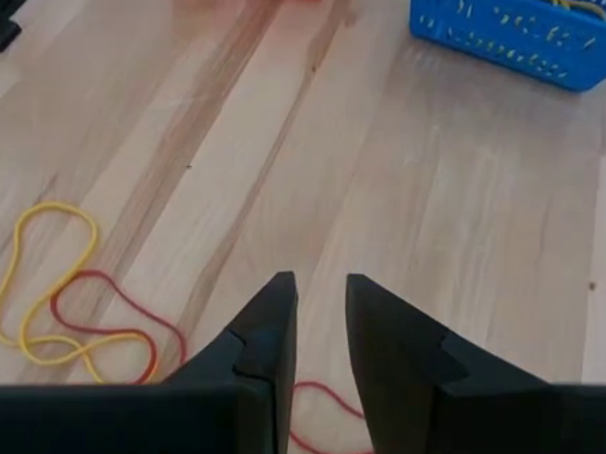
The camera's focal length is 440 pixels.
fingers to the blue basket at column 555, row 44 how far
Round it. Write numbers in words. twenty-five centimetres
